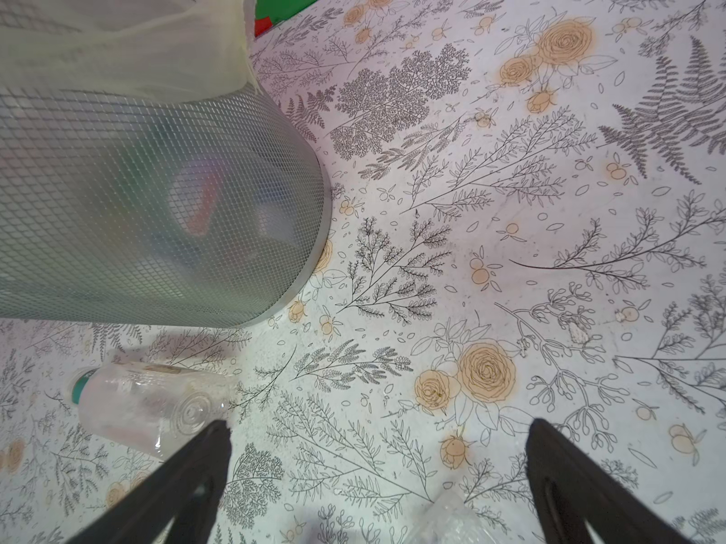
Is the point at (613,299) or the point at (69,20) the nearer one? It's the point at (69,20).
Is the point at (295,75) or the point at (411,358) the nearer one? It's the point at (411,358).
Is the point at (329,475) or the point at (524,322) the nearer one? It's the point at (524,322).
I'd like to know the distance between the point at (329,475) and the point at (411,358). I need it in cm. 11.0 cm or so.
